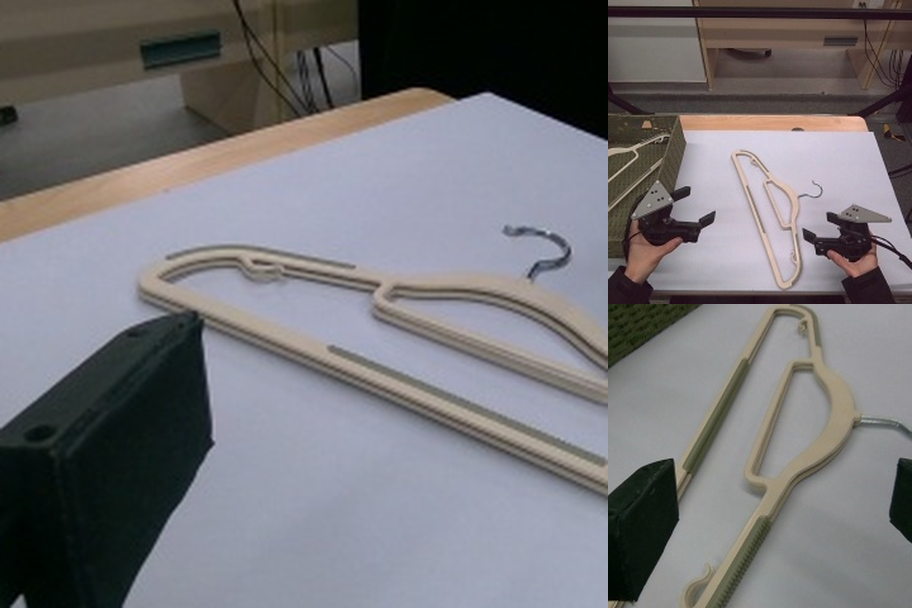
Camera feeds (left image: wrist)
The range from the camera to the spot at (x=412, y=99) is 681 millimetres.
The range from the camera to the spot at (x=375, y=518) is 246 millimetres.
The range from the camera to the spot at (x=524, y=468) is 259 millimetres.
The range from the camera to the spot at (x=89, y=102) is 2189 millimetres.
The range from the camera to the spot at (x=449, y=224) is 428 millimetres.
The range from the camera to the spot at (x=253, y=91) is 1787 millimetres.
